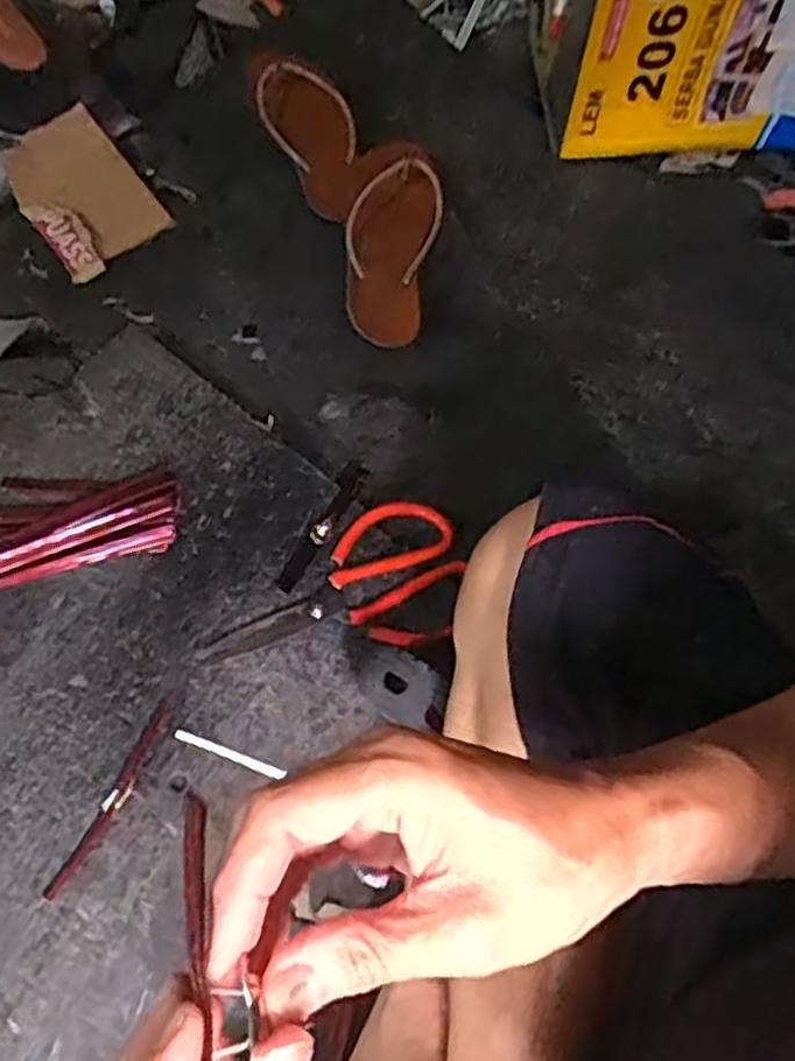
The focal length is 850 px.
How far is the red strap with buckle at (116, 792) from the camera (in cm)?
57.4
